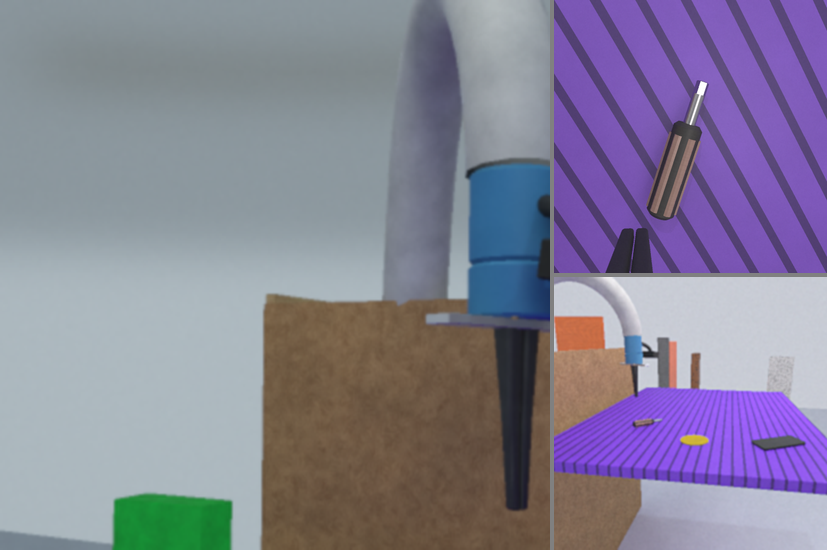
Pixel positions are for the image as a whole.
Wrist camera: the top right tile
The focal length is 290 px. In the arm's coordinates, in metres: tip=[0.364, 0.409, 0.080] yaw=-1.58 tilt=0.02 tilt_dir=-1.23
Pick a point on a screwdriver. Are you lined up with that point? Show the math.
Screwdriver: pixel (677, 160)
Where the gripper would land: (640, 174)
Error right in the picture: about 0.028 m
Error up in the picture: about 0.017 m
Picture right, in the arm's axes = (cos(yaw), sin(yaw)) = (cos(-1.58), sin(-1.58)) = (-0.009, -1.000)
Picture up, in the arm's axes = (-sin(yaw), cos(yaw)) = (1.000, -0.009)
Move = error right * picture right + error up * picture up = 0.028 * (-0.009, -1.000) + 0.017 * (1.000, -0.009) = (0.017, -0.028) m
Goal = tip + move = (0.364, 0.409) + (0.017, -0.028) = (0.381, 0.381) m
Distance to move = sqrt(0.017^2 + (-0.028)^2) = 0.033 m
Lined up (within 0.02 m)? 0.033 >= 0.02, so no
